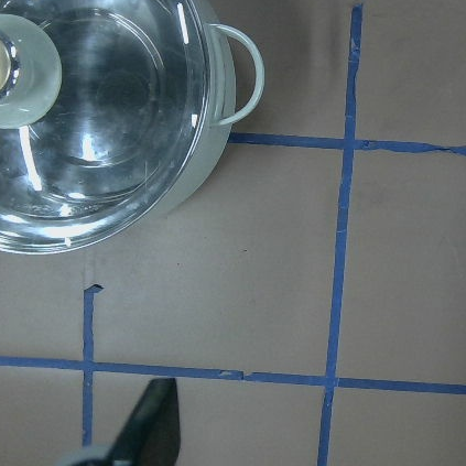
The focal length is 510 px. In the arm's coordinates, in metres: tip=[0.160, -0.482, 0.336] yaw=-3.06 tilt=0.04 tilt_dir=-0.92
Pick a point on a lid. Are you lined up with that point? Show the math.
Lid: pixel (104, 104)
Going straight down, the gripper lands at: (314, 240)
Error right in the image ≈ -0.155 m
Error up in the image ≈ 0.119 m
Image right, in the arm's axes = (cos(yaw), sin(yaw)) = (cos(-3.06), sin(-3.06)) = (-0.997, -0.082)
Image up, in the arm's axes = (-sin(yaw), cos(yaw)) = (0.082, -0.997)
Move = error right × image right + error up × image up = -0.155 × (-0.997, -0.082) + 0.119 × (0.082, -0.997) = (0.164, -0.106) m
New position = tip + move = (0.160, -0.482) + (0.164, -0.106) = (0.324, -0.588) m
Distance to move = √(0.164² + (-0.106)²) = 0.195 m
Lined up (within 0.02 m)? 0.195 ≥ 0.02, so no
